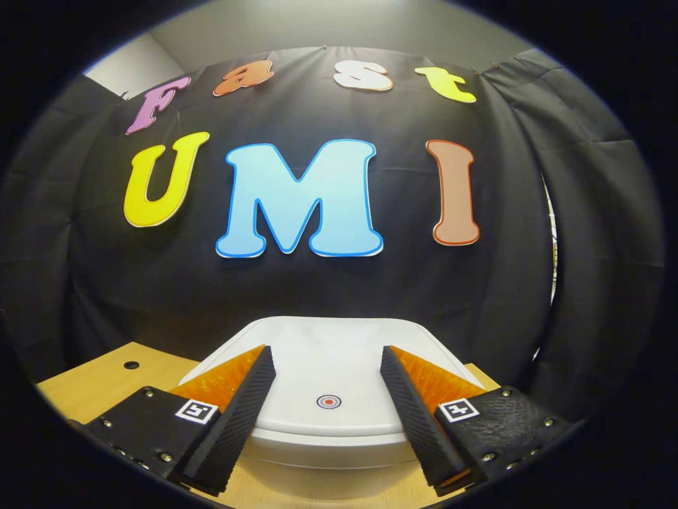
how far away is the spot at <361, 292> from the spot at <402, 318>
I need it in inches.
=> roughly 5.0in
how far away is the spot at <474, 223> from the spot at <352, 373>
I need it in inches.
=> roughly 19.8in
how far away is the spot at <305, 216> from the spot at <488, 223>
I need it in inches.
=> roughly 18.0in
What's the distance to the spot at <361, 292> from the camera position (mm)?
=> roughly 461mm
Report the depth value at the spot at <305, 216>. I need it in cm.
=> roughly 42.7cm
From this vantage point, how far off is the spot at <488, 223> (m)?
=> roughly 0.487m
